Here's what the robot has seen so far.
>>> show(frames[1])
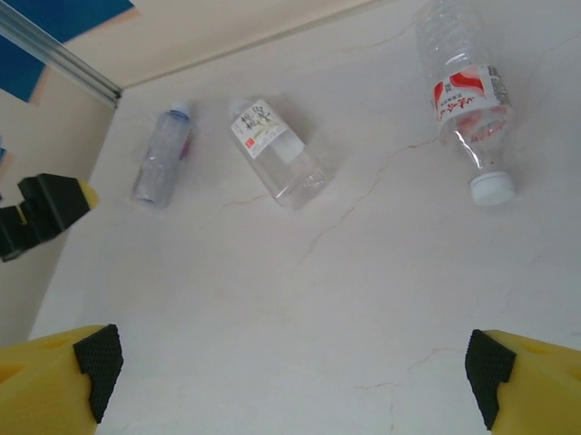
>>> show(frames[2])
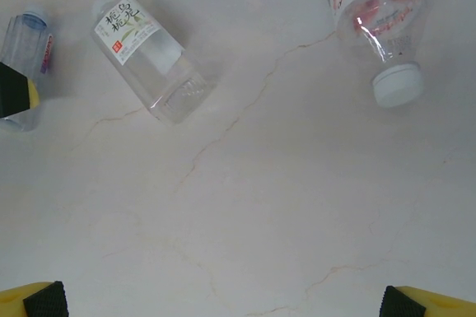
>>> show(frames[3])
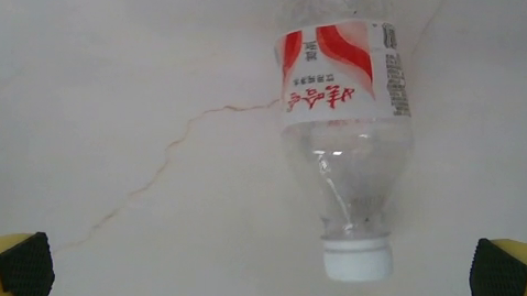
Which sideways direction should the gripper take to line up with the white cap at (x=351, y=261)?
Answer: right
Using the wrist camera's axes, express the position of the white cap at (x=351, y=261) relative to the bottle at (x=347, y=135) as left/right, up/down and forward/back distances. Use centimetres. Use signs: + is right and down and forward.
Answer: (+0.3, +5.8, +0.3)
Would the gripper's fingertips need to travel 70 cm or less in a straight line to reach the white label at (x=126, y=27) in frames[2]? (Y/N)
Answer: Y
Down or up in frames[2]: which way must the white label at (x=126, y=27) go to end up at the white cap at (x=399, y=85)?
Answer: down
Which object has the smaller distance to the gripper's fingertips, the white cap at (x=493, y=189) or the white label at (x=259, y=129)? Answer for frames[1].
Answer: white cap
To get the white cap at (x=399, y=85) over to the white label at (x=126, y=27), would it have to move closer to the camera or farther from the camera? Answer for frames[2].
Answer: farther
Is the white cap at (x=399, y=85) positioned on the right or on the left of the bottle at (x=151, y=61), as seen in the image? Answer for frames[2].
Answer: right
